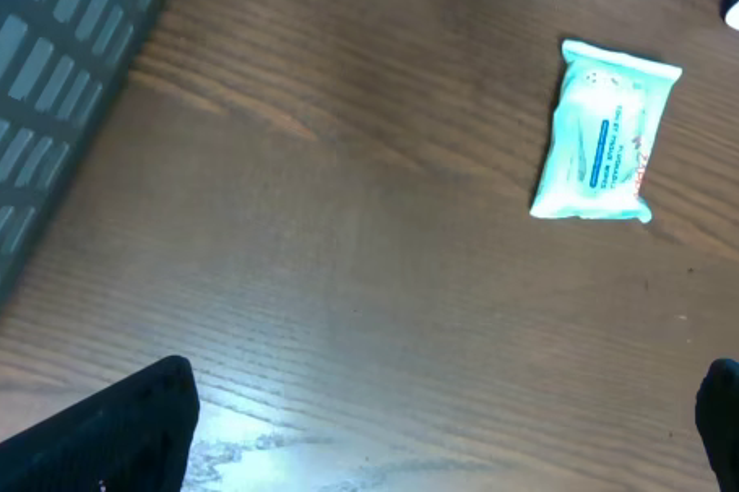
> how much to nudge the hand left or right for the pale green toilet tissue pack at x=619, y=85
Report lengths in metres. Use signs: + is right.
0.122
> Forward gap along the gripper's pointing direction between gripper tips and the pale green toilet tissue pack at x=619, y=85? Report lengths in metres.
0.294
